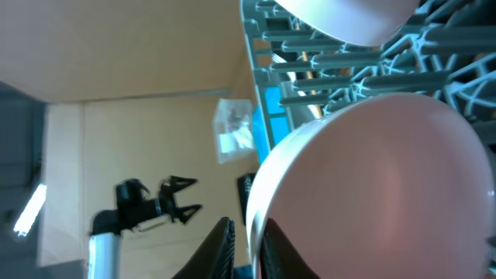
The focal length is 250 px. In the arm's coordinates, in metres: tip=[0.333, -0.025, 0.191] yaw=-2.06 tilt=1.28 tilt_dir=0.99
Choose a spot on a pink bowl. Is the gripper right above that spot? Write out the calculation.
Pink bowl: pixel (373, 189)
Spot straight below the gripper: (472, 185)
Offset right in the picture ≈ -0.027 m
Offset up in the picture ≈ -0.012 m
Picture right, in the arm's axes = (cos(yaw), sin(yaw)) = (cos(-2.06), sin(-2.06)) = (-0.470, -0.883)
Picture up, in the arm's axes = (-sin(yaw), cos(yaw)) = (0.883, -0.470)
Move = offset right × picture right + offset up × picture up = -0.027 × (-0.470, -0.883) + (-0.012) × (0.883, -0.470) = (0.002, 0.029) m
Target = tip + move = (0.333, -0.025) + (0.002, 0.029) = (0.335, 0.004) m
Distance to move = √(0.002² + 0.029²) = 0.029 m
Lined up (within 0.02 m)? 0.029 ≥ 0.02, so no
